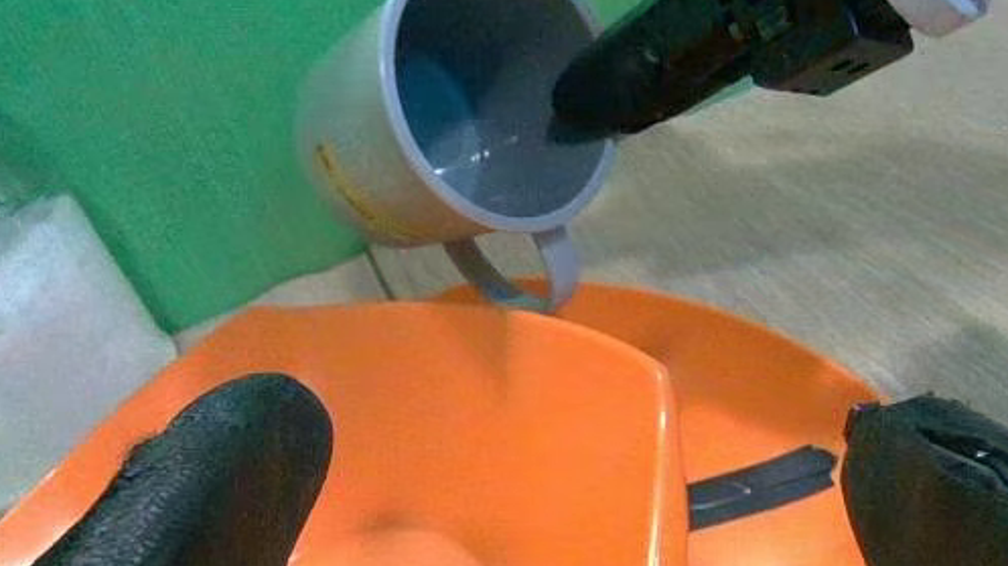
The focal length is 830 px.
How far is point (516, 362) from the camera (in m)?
0.235
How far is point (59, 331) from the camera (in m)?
0.307
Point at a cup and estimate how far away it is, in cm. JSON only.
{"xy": [469, 173], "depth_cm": 28.3}
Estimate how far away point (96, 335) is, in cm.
32.3
